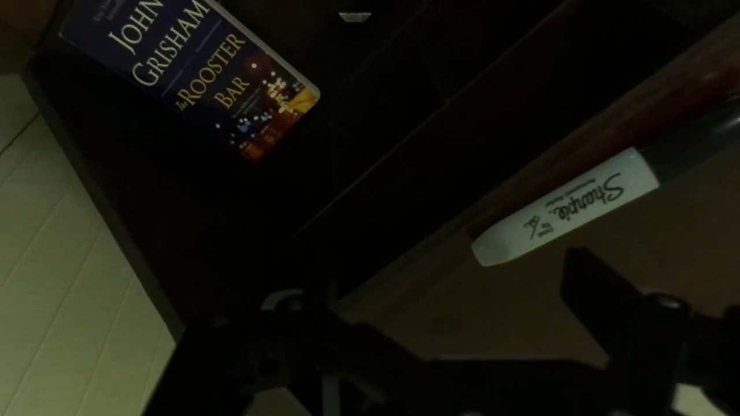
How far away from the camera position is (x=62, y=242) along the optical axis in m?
0.726

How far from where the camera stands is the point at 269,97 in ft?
1.308

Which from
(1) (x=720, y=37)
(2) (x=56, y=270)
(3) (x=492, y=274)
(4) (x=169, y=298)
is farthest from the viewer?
(2) (x=56, y=270)

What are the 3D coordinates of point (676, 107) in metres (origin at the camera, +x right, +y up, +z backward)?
(0.130, 0.044, -0.182)

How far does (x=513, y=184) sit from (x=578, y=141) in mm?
34

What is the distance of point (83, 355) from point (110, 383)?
5.9 centimetres

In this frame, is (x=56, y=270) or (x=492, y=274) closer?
(x=492, y=274)

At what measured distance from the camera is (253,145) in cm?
43.0

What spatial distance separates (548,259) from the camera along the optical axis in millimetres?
234

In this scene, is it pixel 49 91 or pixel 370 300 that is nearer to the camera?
pixel 370 300

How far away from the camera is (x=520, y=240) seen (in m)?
0.209

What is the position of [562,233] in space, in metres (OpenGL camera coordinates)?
(0.091, -0.011, -0.206)

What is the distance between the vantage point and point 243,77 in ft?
1.257

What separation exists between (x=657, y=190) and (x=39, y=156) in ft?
3.164

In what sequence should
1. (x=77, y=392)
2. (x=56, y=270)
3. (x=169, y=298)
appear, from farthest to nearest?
(x=56, y=270) > (x=77, y=392) > (x=169, y=298)

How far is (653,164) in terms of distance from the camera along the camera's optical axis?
0.612ft

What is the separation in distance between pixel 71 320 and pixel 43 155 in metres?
0.348

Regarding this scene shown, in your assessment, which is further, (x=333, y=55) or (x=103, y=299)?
(x=103, y=299)

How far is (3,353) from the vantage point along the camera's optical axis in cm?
56.5

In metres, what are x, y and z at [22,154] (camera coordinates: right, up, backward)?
(-0.635, 0.102, -0.769)

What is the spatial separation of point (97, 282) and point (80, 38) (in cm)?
51.6

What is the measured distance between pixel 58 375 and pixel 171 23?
53.6 centimetres

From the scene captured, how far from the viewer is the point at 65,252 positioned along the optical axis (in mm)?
717
